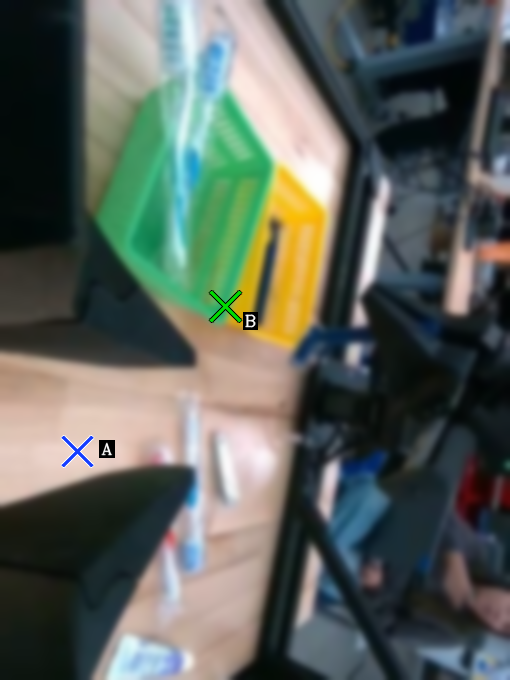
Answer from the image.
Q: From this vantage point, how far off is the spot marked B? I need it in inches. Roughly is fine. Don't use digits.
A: Fourteen inches
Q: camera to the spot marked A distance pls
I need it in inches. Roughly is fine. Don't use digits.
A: Thirteen inches
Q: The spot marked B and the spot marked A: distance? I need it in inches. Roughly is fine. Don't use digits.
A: Six inches
